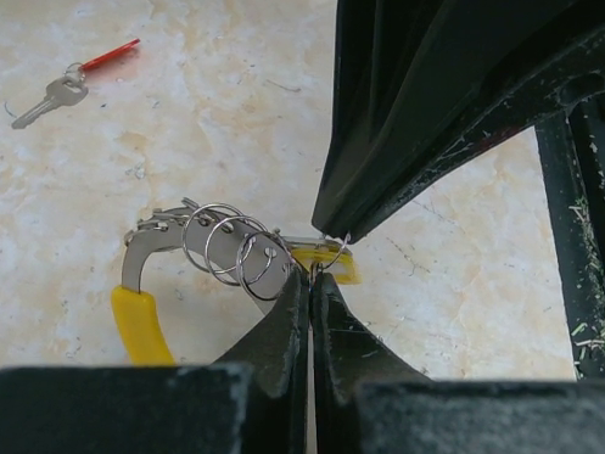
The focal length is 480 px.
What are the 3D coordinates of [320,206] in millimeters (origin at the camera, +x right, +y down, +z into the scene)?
(6, -6, 146)

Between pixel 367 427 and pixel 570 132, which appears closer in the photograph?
pixel 367 427

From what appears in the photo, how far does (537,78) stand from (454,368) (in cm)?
18.9

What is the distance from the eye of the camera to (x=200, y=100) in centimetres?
32.9

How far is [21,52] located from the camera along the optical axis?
0.335 meters

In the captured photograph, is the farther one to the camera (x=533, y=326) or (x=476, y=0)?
(x=533, y=326)

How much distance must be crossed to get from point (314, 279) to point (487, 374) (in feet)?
0.499

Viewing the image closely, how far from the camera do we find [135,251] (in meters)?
0.173

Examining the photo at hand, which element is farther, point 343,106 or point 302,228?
point 302,228

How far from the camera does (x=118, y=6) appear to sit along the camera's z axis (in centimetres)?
37.1

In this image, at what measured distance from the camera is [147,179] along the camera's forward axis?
0.291 metres

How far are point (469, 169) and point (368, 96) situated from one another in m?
0.207

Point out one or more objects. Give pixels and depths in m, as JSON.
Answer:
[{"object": "red oblong tag", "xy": [111, 55], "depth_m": 0.331}]

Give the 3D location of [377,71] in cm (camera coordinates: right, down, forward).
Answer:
(2.0, -4.0, 12.3)

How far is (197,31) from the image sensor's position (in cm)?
36.6

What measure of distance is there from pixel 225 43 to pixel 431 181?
11.23 inches

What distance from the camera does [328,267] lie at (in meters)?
0.158

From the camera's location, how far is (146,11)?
0.372 meters
